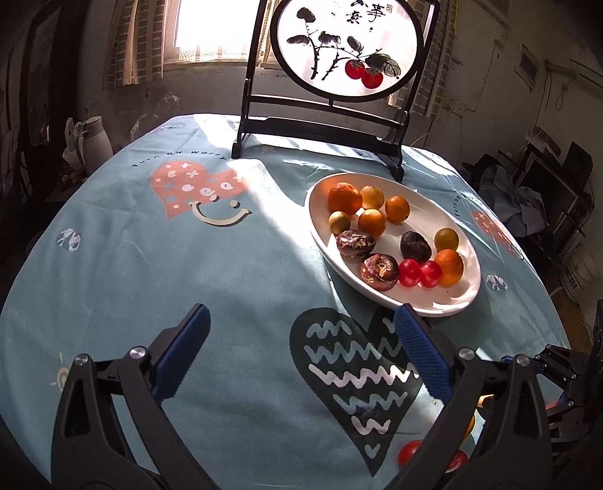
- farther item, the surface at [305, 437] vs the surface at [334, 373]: The surface at [334, 373]
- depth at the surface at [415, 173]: 19.6 inches
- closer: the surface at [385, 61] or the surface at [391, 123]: The surface at [385, 61]
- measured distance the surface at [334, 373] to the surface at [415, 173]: 19.5 inches
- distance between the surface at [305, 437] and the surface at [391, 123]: 21.7 inches
